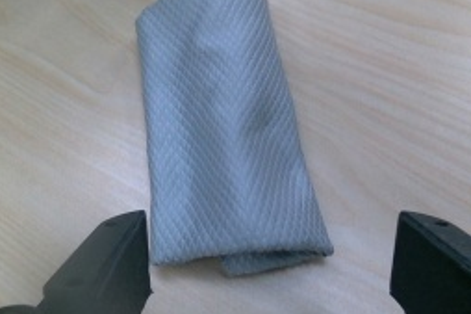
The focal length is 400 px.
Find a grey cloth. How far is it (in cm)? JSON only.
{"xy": [232, 209], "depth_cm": 14.3}
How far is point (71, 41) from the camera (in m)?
0.201
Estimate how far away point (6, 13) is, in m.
0.208
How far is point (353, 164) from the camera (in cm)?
17.5
